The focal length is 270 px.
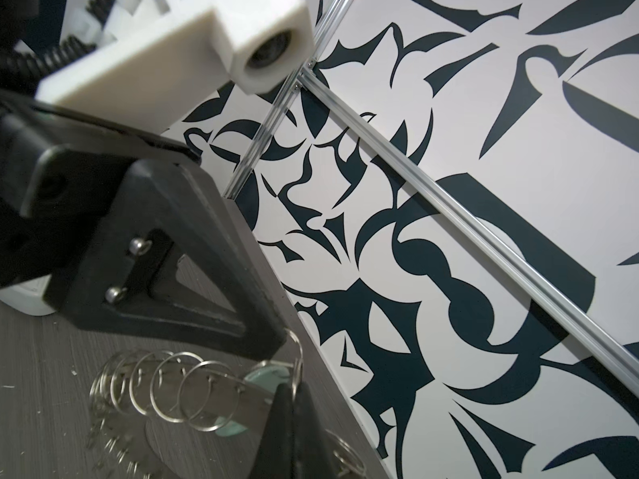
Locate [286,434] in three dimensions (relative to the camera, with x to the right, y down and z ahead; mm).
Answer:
(-9, 46, 66)

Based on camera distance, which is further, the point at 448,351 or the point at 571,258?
the point at 448,351

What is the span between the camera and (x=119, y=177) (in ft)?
0.275

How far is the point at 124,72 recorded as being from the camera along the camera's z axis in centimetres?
8.3

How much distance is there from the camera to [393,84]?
1.993 ft

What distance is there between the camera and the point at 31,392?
0.273 meters

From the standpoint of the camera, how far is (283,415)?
7.3 cm

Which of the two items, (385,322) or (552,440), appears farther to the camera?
(385,322)

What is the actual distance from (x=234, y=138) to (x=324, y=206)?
0.337 meters

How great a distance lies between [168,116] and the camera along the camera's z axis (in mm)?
112

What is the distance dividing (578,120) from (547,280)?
227 mm

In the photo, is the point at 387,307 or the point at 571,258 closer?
the point at 571,258

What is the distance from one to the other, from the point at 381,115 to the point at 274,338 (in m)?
0.613

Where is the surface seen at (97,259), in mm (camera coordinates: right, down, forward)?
(-79, 7, 88)

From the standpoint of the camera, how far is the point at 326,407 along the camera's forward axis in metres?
0.540

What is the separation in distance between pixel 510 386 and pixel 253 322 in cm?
53.7

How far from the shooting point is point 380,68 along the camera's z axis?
62.6 cm
